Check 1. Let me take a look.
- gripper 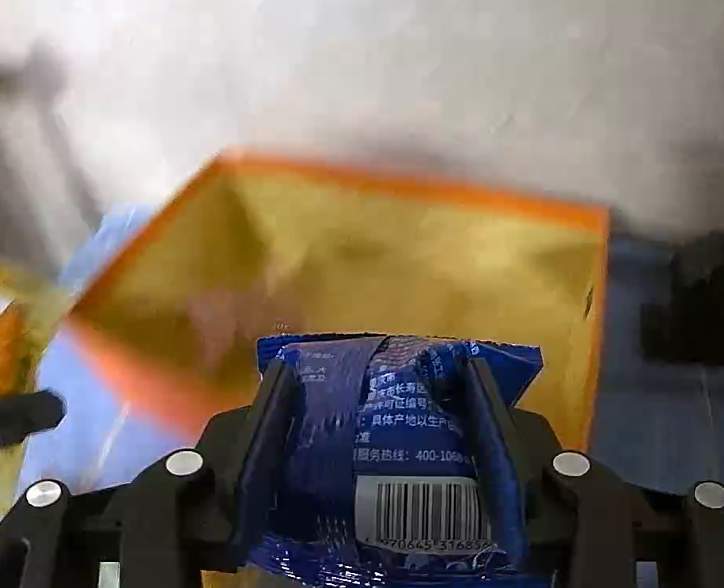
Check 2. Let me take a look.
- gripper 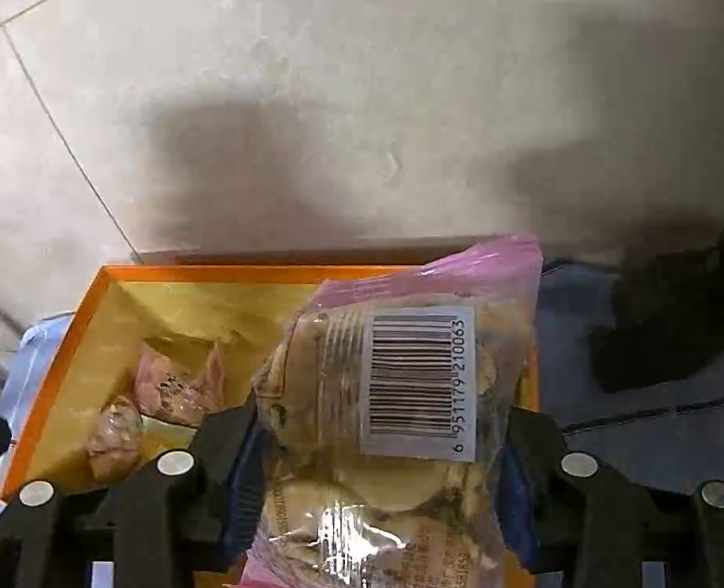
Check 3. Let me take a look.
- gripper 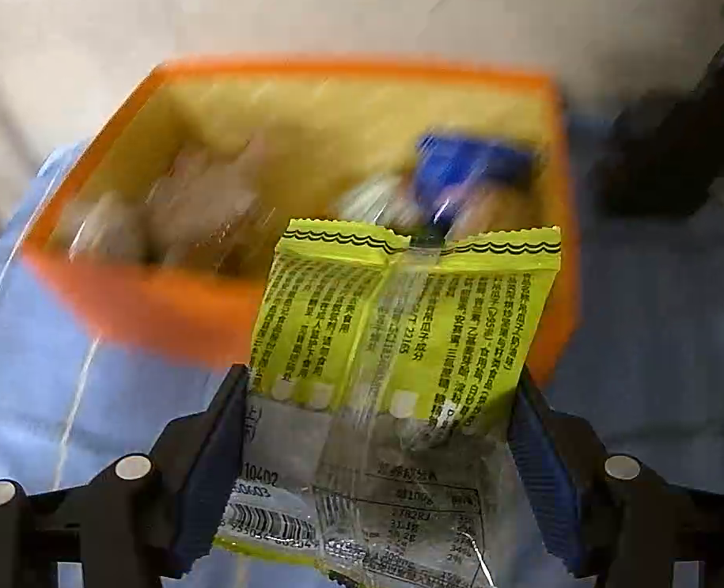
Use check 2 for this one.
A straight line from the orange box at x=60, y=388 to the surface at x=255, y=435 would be 30.8 centimetres long.
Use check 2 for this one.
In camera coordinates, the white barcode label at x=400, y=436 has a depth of 9.5 centimetres.
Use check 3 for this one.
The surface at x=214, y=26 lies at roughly 39.8 centimetres from the camera.
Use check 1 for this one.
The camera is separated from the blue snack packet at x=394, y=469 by 9.7 centimetres.
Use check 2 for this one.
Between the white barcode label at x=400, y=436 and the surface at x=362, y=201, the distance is 27.4 centimetres.
